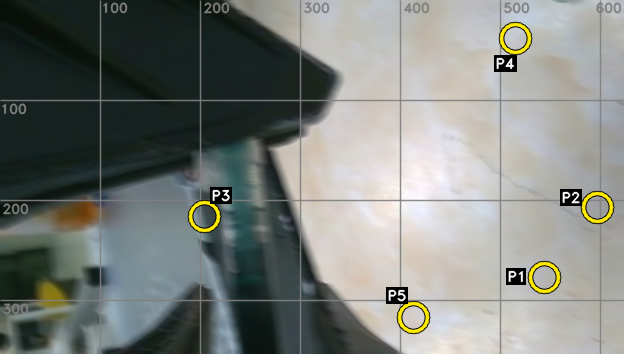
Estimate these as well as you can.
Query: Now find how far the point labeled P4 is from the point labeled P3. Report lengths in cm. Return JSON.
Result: {"answer_cm": 29.7}
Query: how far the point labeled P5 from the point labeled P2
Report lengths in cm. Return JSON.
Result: {"answer_cm": 10.2}
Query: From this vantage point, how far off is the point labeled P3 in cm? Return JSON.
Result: {"answer_cm": 44.3}
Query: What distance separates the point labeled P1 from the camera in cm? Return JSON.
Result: {"answer_cm": 19.8}
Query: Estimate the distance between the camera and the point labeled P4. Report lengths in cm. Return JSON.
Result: {"answer_cm": 20.2}
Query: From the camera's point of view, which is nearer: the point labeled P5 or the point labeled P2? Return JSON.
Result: {"answer": "point labeled P2"}
